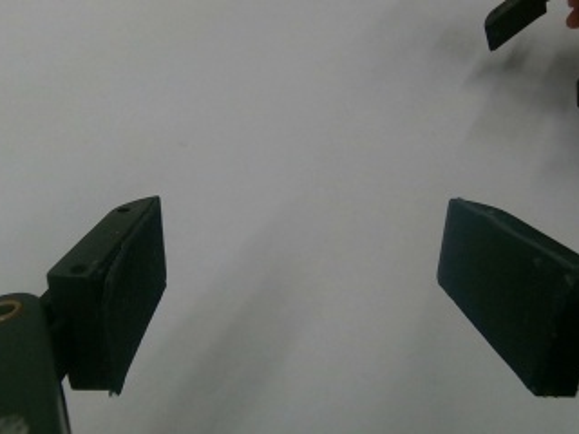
### Report the depth value at the point at (346, 230). No need to be exact.
Roughly 19 cm.

### From this vantage point, how far off is the point at (107, 245)? No need to be exact.
Roughly 7 cm.

### Determine whether the point at (489, 71) is located at a distance greater than 20 cm from the camera.
Yes.

### Guess how far the point at (227, 55) is from the lens. No need to be exact.
Roughly 25 cm.

### Tell which is farther away: the point at (26, 402) or the point at (393, 29).
The point at (393, 29).

### I need to know if the point at (297, 18) is closer than 50 cm to the camera.
Yes.

